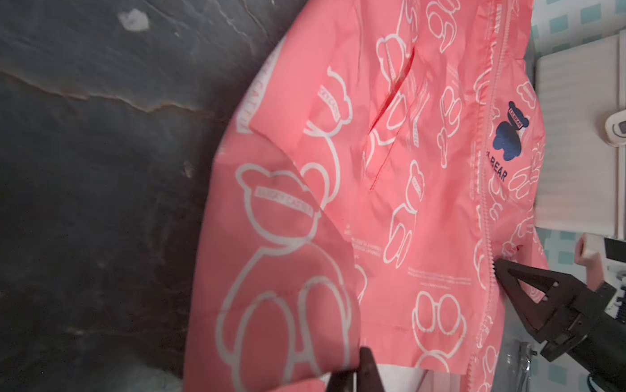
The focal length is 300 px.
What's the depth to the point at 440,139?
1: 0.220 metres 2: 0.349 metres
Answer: 1
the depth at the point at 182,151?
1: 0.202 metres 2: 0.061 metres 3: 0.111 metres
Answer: 3
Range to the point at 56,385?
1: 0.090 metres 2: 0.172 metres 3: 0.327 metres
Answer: 1
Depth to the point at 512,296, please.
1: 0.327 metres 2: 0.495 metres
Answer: 1
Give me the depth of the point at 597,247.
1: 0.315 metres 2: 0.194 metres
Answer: 1
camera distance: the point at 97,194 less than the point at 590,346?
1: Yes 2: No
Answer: 1
